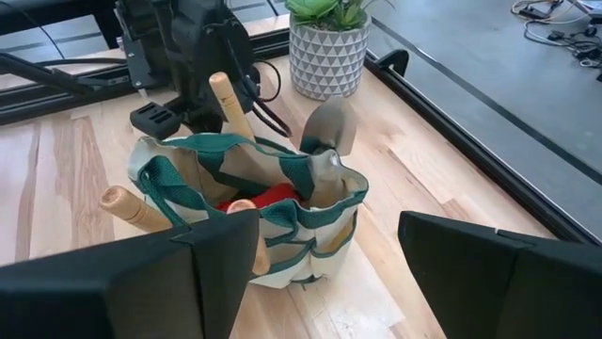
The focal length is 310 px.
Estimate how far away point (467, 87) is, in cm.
207.5
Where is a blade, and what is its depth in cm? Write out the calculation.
Pixel: (331, 125)
Edges: (326, 146), (336, 96)
Span in pixels = √((336 − 326)² + (146 − 96)²) = 51 px
Real span ≈ 4.3 cm
Distance from the camera = focal length × real span ÷ span in pixels = 310 × 4.3 ÷ 51 = 26.1 cm
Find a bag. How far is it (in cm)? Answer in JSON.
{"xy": [193, 172], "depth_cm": 30.2}
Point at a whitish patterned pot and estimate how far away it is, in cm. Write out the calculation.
Pixel: (326, 53)
Edges: (289, 57), (363, 58)
Span in pixels = √((363 − 289)² + (58 − 57)²) = 74 px
Real span ≈ 12.2 cm
Distance from the camera = focal length × real span ÷ span in pixels = 310 × 12.2 ÷ 74 = 51.1 cm
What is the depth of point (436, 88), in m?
2.06
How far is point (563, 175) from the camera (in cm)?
159.4
